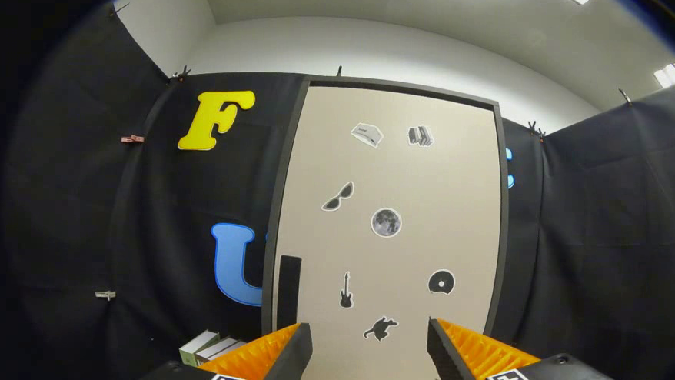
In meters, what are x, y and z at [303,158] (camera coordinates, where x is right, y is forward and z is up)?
(-0.054, 0.394, 0.057)

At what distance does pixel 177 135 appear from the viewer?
0.955m

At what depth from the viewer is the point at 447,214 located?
0.357 metres

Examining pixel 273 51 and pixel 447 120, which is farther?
pixel 273 51

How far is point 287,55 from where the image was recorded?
4.271 feet

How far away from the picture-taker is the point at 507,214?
1.137ft

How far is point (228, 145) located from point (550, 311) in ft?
5.258

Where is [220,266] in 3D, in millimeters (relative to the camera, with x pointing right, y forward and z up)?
(-439, 816, -304)

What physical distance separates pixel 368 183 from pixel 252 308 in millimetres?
725

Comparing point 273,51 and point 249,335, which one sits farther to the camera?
point 273,51

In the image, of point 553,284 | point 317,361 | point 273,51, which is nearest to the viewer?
point 317,361

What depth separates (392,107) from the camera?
0.412m

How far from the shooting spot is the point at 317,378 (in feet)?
0.987

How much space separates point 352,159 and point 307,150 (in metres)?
0.075

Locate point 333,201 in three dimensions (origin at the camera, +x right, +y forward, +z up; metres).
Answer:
(-0.007, 0.373, -0.020)

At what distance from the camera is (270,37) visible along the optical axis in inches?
52.14

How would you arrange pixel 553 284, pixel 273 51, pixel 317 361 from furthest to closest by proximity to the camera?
pixel 273 51, pixel 553 284, pixel 317 361

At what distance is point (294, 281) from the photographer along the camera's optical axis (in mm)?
345

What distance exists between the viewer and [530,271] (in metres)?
0.873

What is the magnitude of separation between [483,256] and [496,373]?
0.311 metres

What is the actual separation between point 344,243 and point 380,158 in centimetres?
16.0

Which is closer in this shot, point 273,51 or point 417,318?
point 417,318

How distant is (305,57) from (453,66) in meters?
0.955
